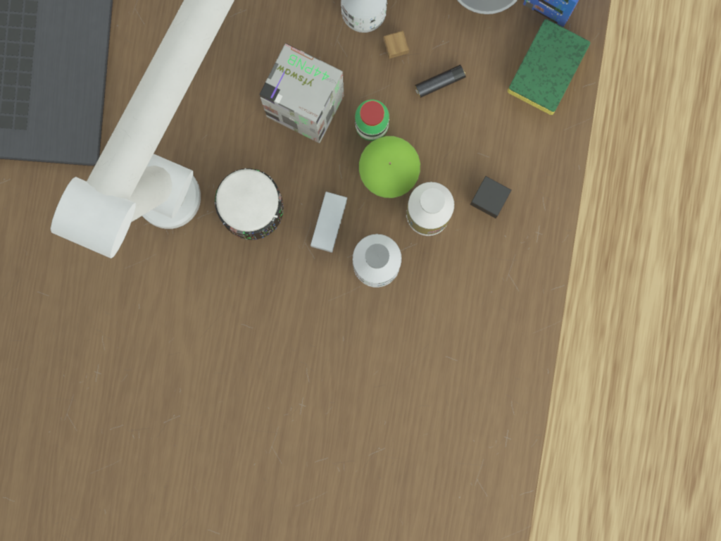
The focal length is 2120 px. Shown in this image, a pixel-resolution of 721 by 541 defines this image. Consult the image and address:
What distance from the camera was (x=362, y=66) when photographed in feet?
9.033

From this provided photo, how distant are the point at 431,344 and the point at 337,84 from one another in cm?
37.4

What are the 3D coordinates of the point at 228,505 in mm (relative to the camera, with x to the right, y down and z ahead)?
(-169, 300, 2716)

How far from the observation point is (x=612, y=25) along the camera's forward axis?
371.1 cm

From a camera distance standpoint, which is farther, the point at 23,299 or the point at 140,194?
the point at 23,299

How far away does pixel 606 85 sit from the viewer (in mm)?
3704

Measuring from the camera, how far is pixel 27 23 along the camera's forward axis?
2744 millimetres

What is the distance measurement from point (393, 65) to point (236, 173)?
10.72 inches

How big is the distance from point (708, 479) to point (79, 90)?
4.780ft

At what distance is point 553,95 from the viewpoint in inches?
106.95

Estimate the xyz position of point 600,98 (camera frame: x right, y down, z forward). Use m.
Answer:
(0.419, -0.300, 3.703)

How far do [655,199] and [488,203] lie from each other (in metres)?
1.049

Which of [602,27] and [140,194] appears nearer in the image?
[140,194]

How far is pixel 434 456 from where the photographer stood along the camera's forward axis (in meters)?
2.720

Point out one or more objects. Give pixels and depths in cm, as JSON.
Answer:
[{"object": "block", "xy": [396, 44], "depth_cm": 272.9}, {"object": "battery", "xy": [440, 81], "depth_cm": 273.4}]

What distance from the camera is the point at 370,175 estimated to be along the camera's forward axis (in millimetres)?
2682

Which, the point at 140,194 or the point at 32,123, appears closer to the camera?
the point at 140,194

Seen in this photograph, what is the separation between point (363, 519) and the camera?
8.907 ft
